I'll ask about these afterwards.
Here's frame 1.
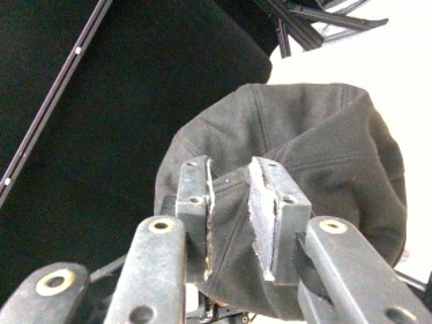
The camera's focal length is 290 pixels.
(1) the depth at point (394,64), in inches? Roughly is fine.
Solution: Roughly 18 inches
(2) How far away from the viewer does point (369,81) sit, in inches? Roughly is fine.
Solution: Roughly 19 inches
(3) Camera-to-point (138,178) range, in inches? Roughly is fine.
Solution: Roughly 48 inches
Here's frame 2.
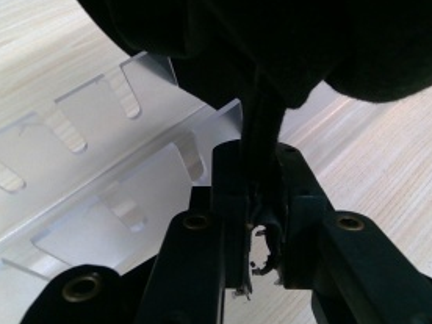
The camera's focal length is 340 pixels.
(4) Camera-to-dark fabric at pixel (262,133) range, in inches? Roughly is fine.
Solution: Roughly 3 inches
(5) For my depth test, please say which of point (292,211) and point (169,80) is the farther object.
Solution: Point (169,80)
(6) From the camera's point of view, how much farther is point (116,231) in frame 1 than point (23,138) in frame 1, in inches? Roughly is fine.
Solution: Roughly 9 inches
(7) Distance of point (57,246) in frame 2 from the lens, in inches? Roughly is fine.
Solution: Roughly 5 inches
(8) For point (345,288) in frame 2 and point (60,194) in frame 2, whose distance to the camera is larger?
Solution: Point (60,194) in frame 2
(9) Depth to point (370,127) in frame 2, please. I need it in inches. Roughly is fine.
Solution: Roughly 9 inches
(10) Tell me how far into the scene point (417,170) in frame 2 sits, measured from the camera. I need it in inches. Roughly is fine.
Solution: Roughly 8 inches
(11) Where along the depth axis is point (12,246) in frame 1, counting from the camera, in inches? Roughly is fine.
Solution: Roughly 42 inches
